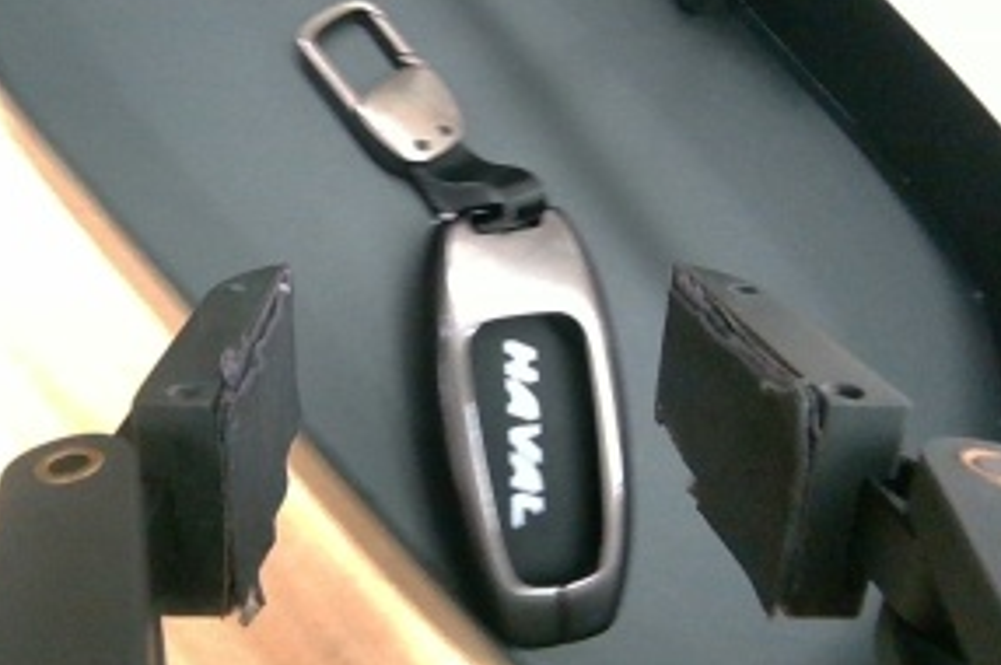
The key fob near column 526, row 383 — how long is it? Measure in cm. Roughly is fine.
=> ~8 cm
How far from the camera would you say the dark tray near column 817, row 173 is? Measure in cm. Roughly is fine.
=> ~19 cm
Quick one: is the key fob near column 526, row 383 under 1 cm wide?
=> no
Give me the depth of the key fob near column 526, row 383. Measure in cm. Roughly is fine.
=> ~15 cm
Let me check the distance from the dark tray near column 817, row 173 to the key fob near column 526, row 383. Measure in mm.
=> ~98 mm
